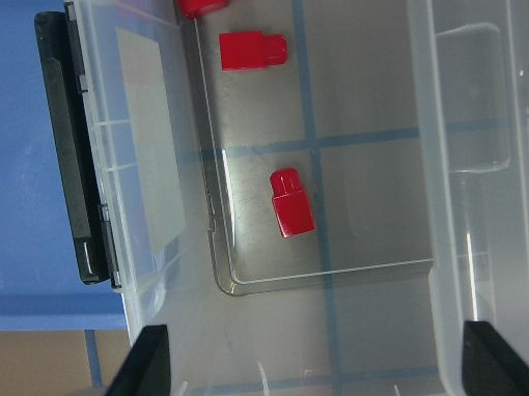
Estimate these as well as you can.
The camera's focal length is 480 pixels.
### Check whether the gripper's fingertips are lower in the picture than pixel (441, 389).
no

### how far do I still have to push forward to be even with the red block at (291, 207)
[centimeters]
approximately 25.7 centimeters

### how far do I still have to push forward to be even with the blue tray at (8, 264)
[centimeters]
approximately 29.9 centimeters

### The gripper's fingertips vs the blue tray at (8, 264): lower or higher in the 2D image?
lower

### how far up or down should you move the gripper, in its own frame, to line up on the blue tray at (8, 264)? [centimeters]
7.9 centimeters down

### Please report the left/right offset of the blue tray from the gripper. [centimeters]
27.5 centimeters to the left

